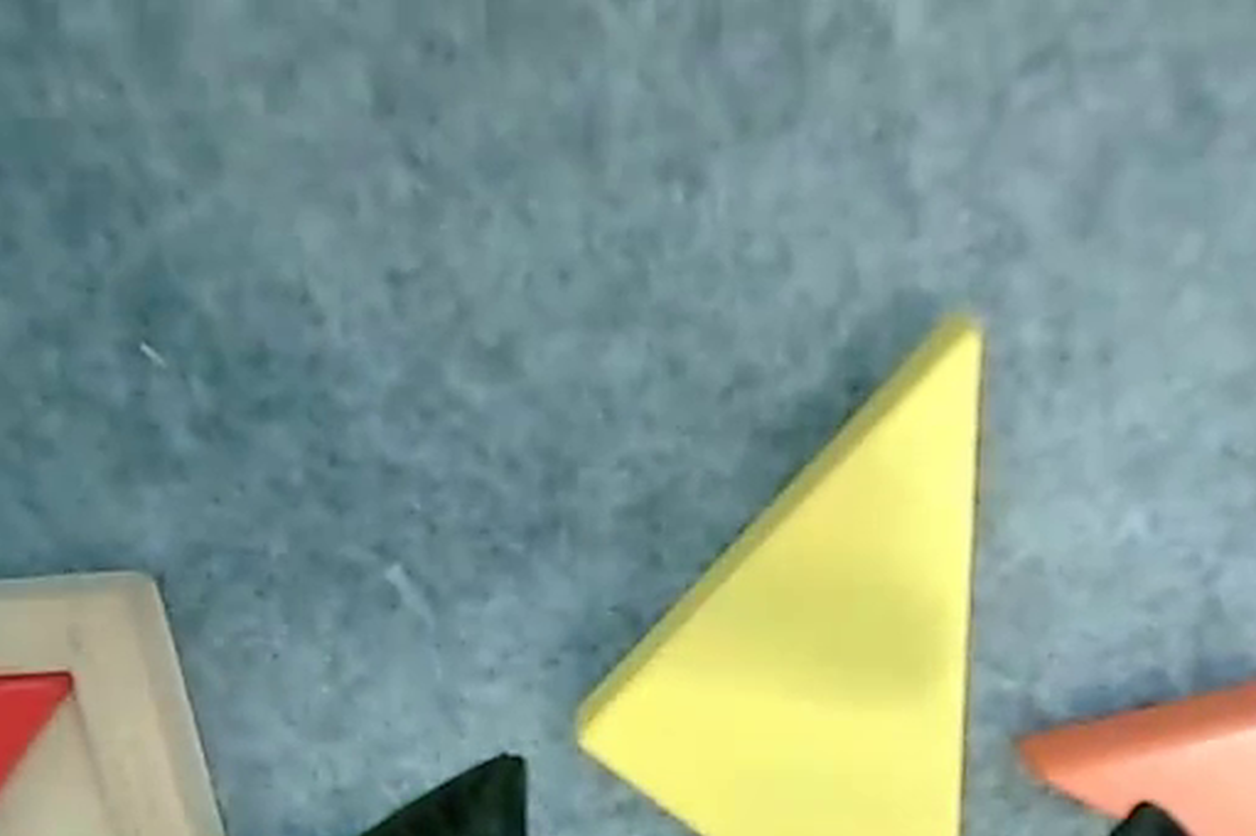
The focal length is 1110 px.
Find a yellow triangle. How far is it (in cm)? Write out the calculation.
Pixel: (836, 684)
Edges: (636, 647), (967, 663)
Apparent size = √((967 − 636)² + (663 − 647)²) = 331 px
Physical size ≈ 4.2 cm
Depth = focal length × physical size ÷ apparent size = 1110 × 4.2 ÷ 331 = 14.1 cm
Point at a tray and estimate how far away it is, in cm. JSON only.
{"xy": [163, 706], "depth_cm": 14.6}
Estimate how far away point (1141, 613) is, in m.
0.14
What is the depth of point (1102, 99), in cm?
12.2
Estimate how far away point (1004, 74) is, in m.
0.12
